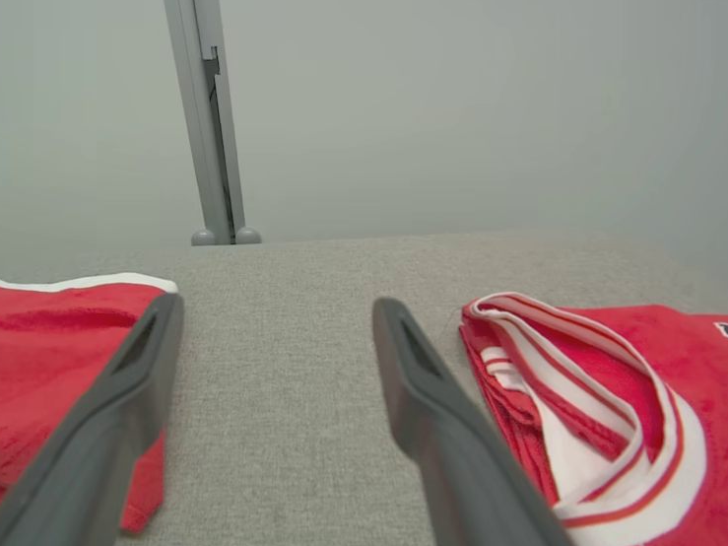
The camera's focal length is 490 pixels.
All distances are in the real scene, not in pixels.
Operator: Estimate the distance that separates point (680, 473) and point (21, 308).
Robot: 32.4 cm
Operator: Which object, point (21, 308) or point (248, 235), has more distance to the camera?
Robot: Point (248, 235)
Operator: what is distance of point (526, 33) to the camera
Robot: 62.4 cm
